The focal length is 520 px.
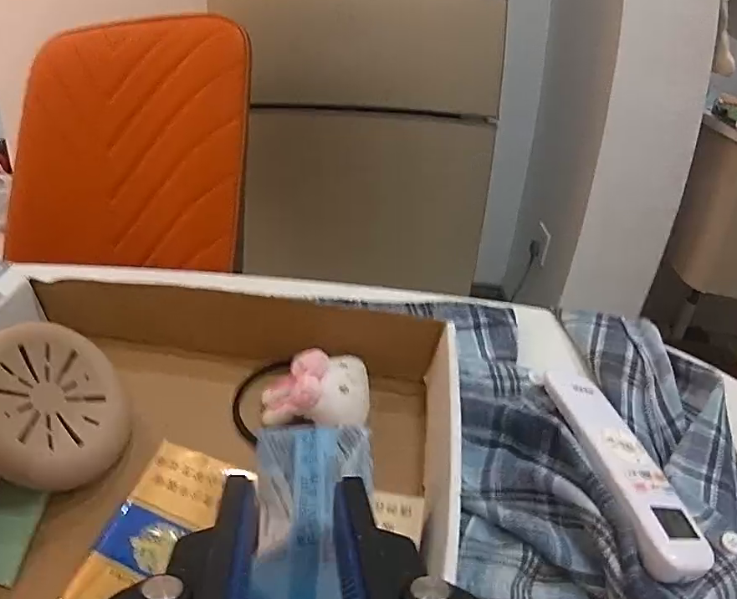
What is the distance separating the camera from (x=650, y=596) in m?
0.15

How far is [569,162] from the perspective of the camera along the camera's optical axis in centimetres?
115.0

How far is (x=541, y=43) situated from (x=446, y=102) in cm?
64.9

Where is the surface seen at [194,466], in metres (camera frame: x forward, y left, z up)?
(0.184, 0.067, -0.065)

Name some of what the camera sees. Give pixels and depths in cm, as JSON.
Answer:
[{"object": "orange chair", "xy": [135, 144], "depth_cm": 48.8}, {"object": "box", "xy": [444, 453], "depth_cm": 18.4}, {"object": "blue plaid shirt", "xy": [582, 470], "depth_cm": 20.2}, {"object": "pink-white plush", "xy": [319, 386], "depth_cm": 21.9}, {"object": "light blue tissue pack", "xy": [302, 520], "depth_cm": 13.1}, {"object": "white remote", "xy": [628, 470], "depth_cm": 19.8}]

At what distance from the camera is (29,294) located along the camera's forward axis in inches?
9.89

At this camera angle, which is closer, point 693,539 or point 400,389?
point 693,539

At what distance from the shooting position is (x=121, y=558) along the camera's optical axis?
148 millimetres

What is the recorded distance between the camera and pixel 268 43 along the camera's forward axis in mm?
813

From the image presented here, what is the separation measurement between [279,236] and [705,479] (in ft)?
2.99

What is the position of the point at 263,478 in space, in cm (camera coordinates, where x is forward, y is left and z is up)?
(14.8, 3.1, -5.5)

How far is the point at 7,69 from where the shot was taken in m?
1.25

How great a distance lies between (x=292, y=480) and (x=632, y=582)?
0.448ft

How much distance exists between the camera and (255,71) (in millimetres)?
842

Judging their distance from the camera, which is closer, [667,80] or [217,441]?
[217,441]

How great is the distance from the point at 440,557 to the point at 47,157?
61.5cm

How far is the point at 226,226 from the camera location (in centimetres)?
46.8

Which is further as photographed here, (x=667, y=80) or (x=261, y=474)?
(x=667, y=80)
